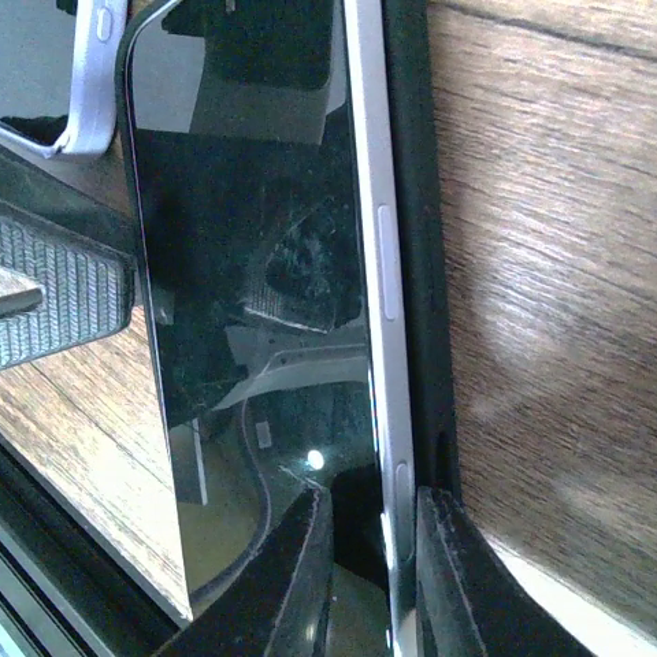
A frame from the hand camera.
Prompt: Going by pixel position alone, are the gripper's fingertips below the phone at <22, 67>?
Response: Yes.

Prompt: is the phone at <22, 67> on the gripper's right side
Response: No.

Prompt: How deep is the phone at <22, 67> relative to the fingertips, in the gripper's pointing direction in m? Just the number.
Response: 0.079

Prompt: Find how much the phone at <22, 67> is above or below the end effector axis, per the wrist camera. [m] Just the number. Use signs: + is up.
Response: +0.075

